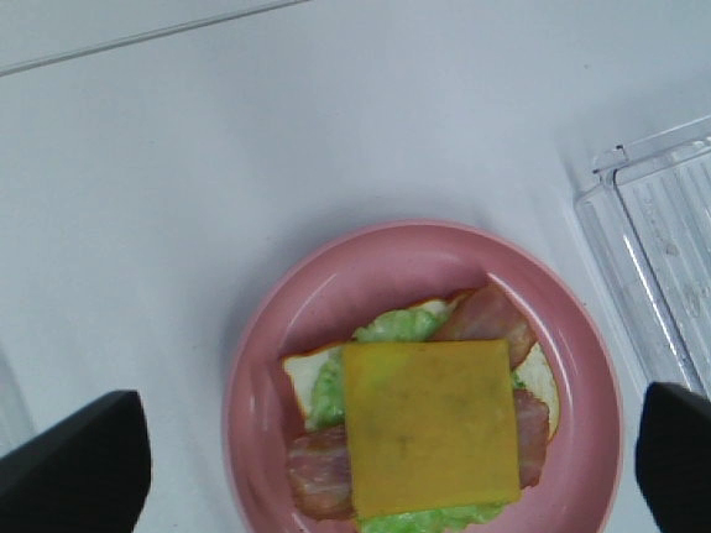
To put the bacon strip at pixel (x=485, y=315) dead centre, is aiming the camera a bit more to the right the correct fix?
yes
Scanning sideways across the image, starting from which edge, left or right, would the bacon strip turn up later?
left
